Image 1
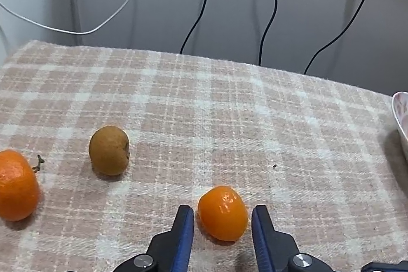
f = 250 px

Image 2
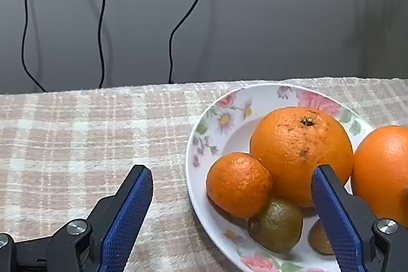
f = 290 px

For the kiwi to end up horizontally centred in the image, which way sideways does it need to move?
left
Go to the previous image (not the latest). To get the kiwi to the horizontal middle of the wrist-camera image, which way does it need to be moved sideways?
right
